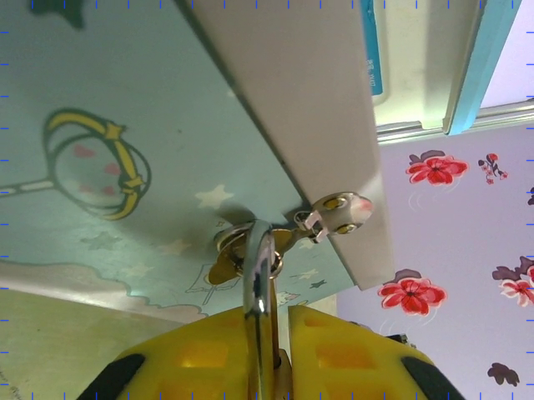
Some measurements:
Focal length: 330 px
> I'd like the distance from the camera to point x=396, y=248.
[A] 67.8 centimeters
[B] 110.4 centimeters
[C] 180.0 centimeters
[A] 67.8 centimeters
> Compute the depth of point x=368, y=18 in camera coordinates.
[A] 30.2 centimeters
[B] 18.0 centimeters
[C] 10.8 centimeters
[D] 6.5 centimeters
[B] 18.0 centimeters
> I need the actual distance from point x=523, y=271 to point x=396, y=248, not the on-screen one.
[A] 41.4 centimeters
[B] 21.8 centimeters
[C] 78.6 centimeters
[B] 21.8 centimeters
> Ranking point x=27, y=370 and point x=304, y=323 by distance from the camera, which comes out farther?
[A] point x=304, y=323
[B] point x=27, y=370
[B] point x=27, y=370
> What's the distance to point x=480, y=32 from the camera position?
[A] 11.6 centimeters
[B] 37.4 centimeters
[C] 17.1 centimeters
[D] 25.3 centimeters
[C] 17.1 centimeters
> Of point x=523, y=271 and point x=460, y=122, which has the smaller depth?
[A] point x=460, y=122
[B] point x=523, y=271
[A] point x=460, y=122
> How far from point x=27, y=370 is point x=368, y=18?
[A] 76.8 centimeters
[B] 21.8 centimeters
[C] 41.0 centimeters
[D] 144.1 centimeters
[B] 21.8 centimeters
